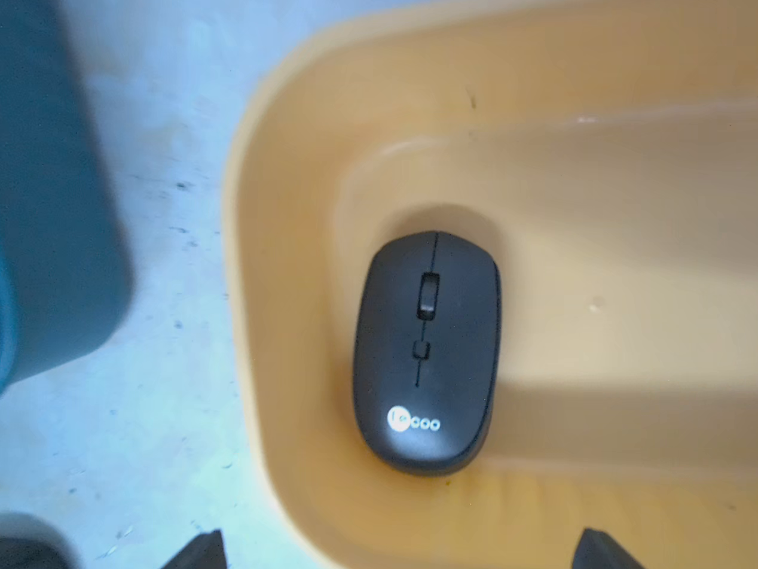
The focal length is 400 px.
range to the yellow plastic box at (273, 402) from gripper tips (millimeters)	65
